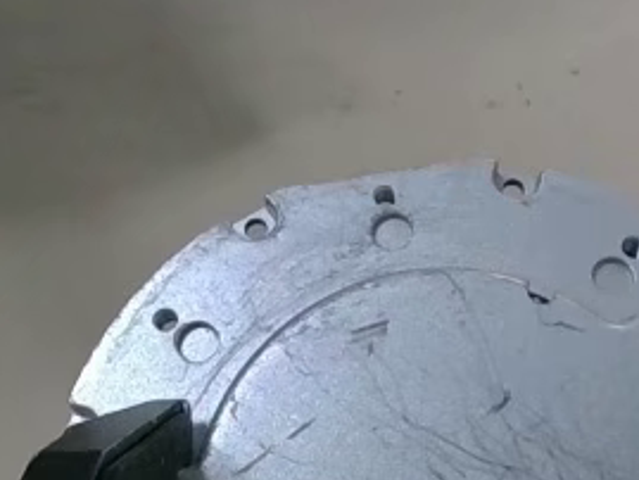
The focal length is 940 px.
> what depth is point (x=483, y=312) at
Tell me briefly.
About 102 millimeters.
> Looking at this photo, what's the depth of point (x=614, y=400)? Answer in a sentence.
It's about 97 millimeters away.
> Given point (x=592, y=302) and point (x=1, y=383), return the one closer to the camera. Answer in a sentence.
I'd say point (x=592, y=302).
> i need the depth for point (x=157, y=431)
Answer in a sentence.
The camera is 90 millimeters from point (x=157, y=431).
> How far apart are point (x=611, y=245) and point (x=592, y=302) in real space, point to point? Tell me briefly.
Approximately 7 millimeters.
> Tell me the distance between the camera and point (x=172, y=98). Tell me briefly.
Roughly 198 millimeters.
